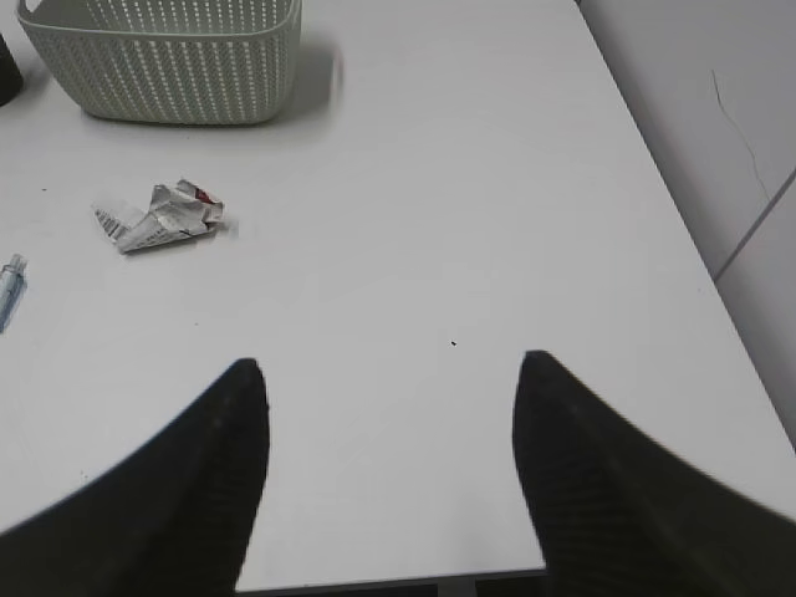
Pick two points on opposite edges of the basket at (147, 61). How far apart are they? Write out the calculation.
Physical span ≈ 18.4 cm
Edge pixels: (46, 62), (295, 62)
Apparent span = 295 - 46 = 249 px
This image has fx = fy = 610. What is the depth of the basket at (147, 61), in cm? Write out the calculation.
Depth = focal length * physical span / apparent span = 610 * 18.4 / 249 = 45.1 cm
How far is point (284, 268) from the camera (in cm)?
41.6
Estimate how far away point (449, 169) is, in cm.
48.3
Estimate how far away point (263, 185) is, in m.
0.467
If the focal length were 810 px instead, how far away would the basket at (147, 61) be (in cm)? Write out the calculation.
Depth = focal length * physical span / apparent span = 810 * 18.4 / 249 = 59.9 cm
